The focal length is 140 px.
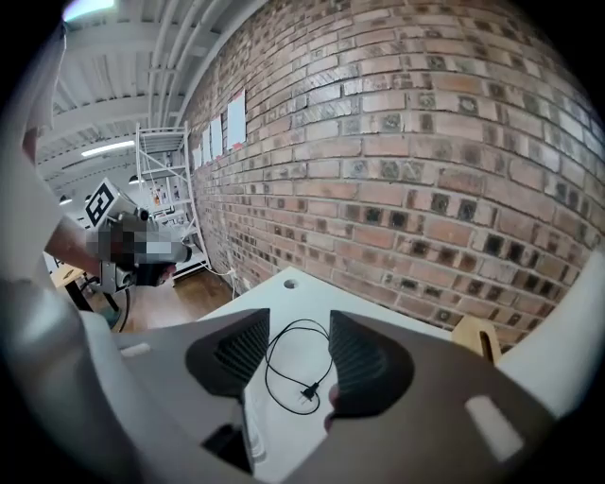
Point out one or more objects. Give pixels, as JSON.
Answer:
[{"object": "brick wall", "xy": [425, 143]}, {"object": "plug", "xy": [307, 390]}]

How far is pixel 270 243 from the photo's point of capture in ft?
2.34

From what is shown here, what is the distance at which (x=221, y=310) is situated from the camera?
1.335 feet

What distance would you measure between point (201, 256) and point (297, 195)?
2.04 m

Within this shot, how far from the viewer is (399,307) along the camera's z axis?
38.0 centimetres

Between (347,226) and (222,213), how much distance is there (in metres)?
0.98

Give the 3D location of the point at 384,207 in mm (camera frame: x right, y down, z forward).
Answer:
(218, -86, 340)

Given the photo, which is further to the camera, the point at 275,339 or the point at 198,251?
the point at 198,251

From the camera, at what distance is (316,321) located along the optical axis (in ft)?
1.26

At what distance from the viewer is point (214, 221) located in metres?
1.22

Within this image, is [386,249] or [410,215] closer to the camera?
[410,215]

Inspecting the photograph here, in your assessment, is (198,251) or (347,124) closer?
(347,124)

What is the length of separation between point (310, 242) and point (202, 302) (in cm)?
152.0

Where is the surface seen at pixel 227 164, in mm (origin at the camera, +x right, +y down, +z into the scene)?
(-471, -477, 784)

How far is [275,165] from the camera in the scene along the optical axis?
53.7cm

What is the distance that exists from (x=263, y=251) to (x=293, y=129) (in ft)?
2.01

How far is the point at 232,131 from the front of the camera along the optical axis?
65.4 cm

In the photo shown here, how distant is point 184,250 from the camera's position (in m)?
0.17
